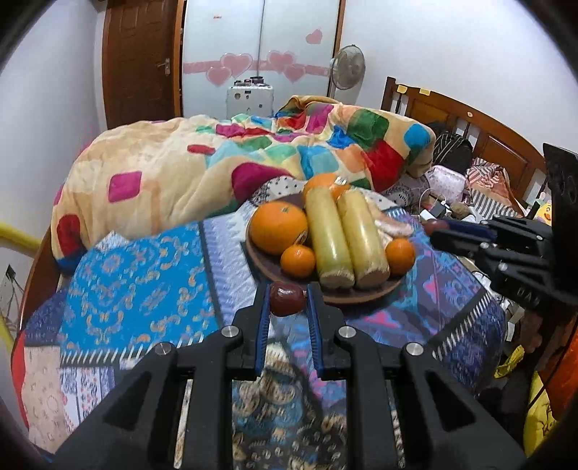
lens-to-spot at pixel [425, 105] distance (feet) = 3.6
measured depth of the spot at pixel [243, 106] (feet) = 4.8
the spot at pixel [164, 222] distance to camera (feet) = 1.3
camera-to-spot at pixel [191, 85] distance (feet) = 4.8
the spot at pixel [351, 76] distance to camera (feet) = 4.7
